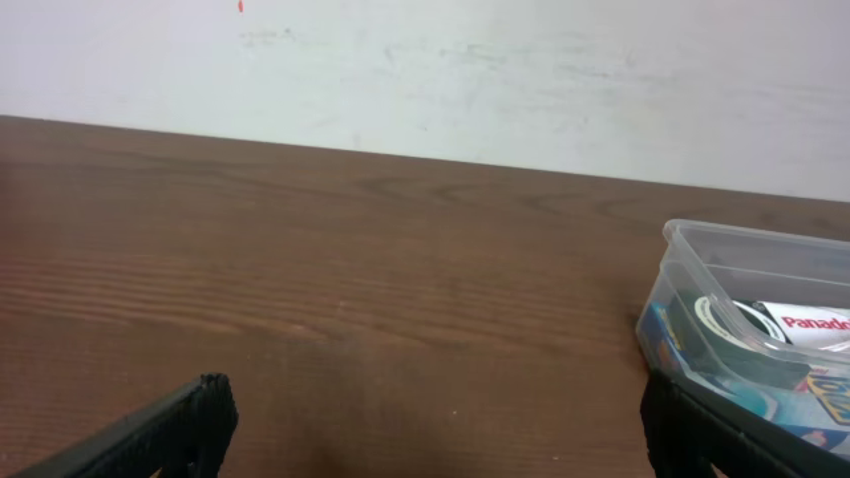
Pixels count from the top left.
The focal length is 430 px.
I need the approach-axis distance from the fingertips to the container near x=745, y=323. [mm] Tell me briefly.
The container: 123mm.
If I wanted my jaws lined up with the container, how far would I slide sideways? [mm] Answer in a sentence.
My estimate is 177mm to the right.
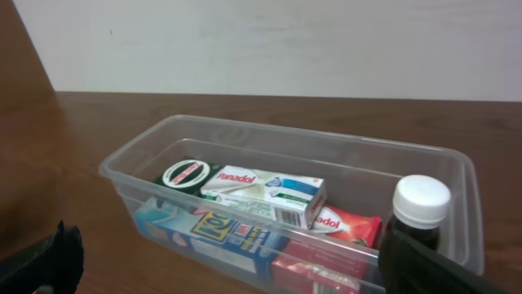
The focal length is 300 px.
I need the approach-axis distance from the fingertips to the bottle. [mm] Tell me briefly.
The bottle: 87mm.
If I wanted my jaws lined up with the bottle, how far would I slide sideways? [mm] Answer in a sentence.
My estimate is 121mm to the right.
